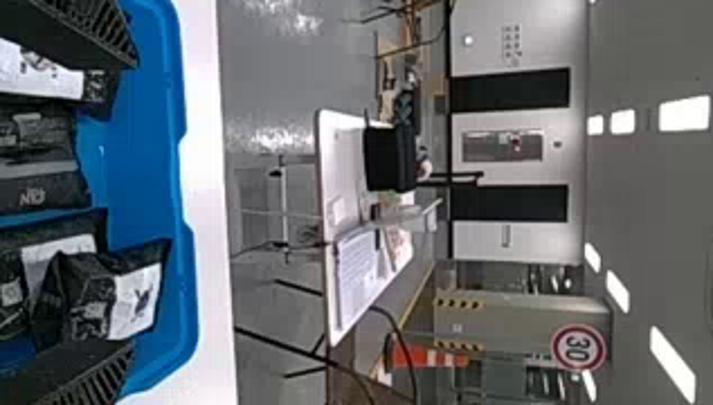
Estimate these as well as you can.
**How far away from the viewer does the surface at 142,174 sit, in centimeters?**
around 42 cm

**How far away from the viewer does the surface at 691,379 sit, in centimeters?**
around 451 cm

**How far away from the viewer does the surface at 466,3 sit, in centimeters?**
around 837 cm

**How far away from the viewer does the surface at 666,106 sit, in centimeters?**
around 517 cm

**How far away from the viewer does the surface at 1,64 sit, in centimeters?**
around 30 cm

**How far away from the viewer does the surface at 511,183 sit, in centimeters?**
around 909 cm

